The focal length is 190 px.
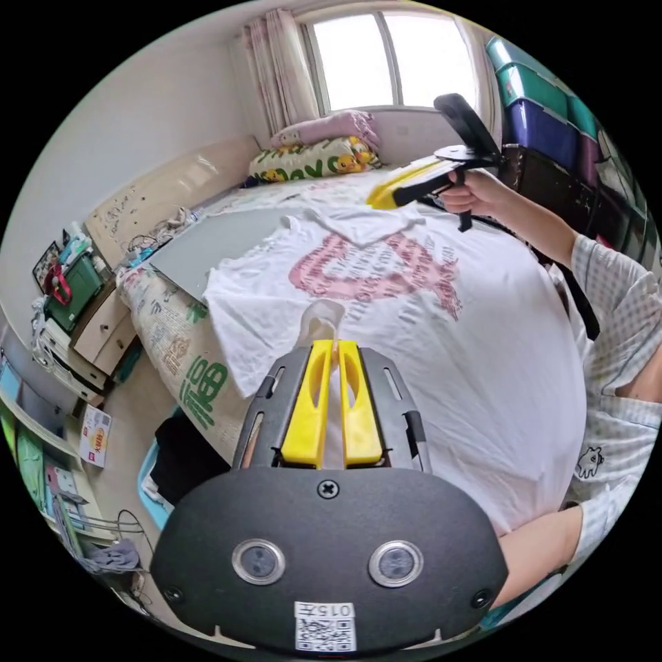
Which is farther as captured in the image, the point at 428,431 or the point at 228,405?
the point at 228,405

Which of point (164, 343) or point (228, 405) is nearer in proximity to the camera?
point (228, 405)

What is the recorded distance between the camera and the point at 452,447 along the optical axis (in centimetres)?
23.9

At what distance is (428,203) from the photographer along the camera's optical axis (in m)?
0.800

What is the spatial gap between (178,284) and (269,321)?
0.617 m

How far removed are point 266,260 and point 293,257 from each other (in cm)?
10.3

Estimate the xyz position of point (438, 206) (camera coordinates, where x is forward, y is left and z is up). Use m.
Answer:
(0.769, -0.531, 0.666)

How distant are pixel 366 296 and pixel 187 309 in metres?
0.625

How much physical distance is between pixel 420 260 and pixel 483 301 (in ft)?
0.678

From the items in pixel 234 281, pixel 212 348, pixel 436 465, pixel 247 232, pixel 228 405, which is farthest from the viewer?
pixel 247 232

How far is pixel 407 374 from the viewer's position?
1.060ft

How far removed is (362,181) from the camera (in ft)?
4.250

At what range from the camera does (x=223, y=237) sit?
89.0 centimetres

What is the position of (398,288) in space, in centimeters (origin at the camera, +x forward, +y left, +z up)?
(43.9, -15.3, 11.6)

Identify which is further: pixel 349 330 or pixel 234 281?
pixel 234 281

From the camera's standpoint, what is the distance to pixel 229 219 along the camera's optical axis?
3.690 ft

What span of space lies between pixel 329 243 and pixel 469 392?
58.7cm

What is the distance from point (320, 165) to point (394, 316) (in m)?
2.154

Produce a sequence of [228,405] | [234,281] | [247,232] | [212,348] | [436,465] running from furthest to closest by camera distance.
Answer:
[247,232], [234,281], [212,348], [228,405], [436,465]

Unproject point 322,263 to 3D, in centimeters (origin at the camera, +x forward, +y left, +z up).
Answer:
(54.2, 3.4, 21.7)

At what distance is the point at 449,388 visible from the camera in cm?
29.3

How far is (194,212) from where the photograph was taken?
157.4 cm

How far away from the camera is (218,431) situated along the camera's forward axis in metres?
0.329
